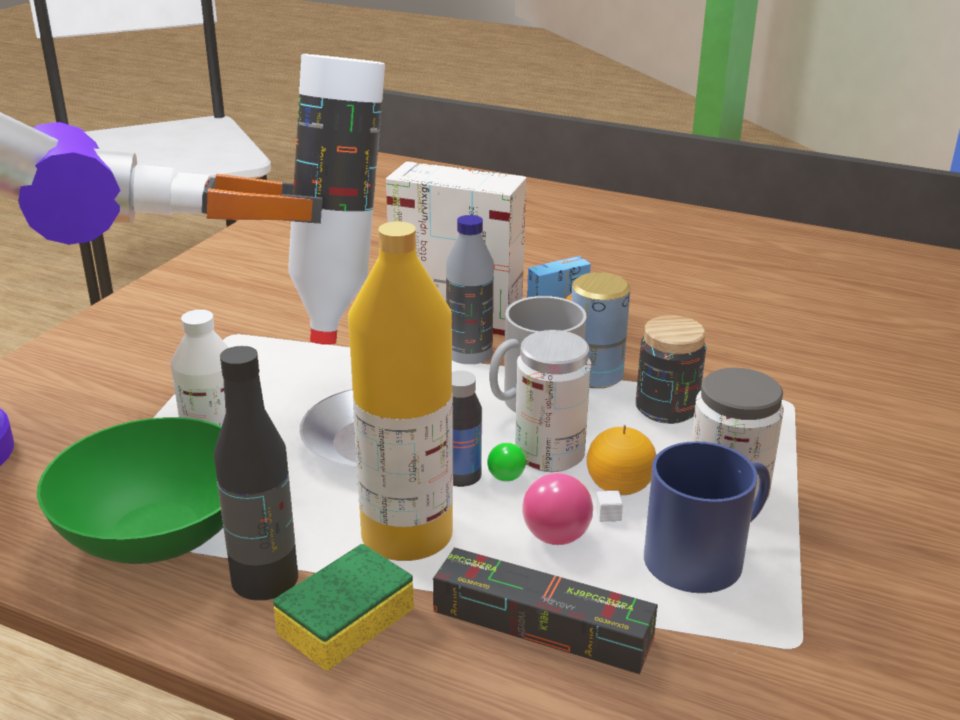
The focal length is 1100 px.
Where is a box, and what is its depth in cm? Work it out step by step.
Location: (546, 609)
Edges: (435, 574), (652, 640)
Span in the image = sqrt((652 - 435)**2 + (640 - 574)**2) = 227 px
Real span ~ 18.9 cm
Distance from the camera = focal length * real span / span in the image = 1100 * 18.9 / 227 = 91.6 cm
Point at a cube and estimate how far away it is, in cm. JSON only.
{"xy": [609, 506], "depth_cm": 105.3}
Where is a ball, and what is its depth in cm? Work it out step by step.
Location: (557, 509)
Edges: (558, 473), (558, 544)
Span in the image = 544 - 473 = 71 px
Real span ~ 6.4 cm
Distance from the camera = focal length * real span / span in the image = 1100 * 6.4 / 71 = 99.2 cm
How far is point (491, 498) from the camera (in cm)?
109.4
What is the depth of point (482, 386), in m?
1.28
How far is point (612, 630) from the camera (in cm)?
88.0
